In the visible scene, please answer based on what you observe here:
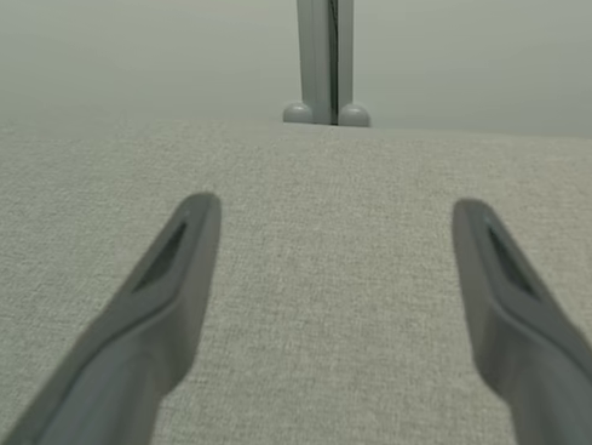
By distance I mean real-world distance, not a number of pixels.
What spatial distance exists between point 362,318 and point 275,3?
0.501 meters

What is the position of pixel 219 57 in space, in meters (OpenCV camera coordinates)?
(-0.093, -0.203, 0.725)

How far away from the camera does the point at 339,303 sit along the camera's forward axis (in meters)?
0.276

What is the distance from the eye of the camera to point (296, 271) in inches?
11.65

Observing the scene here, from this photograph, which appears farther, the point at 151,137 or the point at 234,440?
the point at 151,137

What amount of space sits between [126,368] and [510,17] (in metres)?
0.644

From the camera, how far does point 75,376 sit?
0.076 metres

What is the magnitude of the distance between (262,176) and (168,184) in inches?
2.25

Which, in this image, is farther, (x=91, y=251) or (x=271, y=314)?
(x=91, y=251)

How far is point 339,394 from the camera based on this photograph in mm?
237

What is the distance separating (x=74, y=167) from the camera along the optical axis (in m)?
0.398

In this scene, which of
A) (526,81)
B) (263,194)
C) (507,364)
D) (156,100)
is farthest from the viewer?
(156,100)

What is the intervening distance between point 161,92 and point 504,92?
428 millimetres

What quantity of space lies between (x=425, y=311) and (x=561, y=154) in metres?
0.196

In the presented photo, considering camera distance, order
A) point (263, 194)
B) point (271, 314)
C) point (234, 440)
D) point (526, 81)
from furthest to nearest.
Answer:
point (526, 81), point (263, 194), point (271, 314), point (234, 440)

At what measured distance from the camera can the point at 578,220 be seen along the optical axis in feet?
1.060

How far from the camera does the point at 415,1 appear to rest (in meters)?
0.634

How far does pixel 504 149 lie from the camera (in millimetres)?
400

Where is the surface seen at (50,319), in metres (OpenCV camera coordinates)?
(-0.110, 0.043, 0.280)

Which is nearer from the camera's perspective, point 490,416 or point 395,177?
point 490,416

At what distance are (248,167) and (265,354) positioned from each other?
0.161 metres

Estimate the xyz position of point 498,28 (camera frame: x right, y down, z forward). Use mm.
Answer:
(223, -215, 630)

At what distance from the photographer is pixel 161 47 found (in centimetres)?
73.3
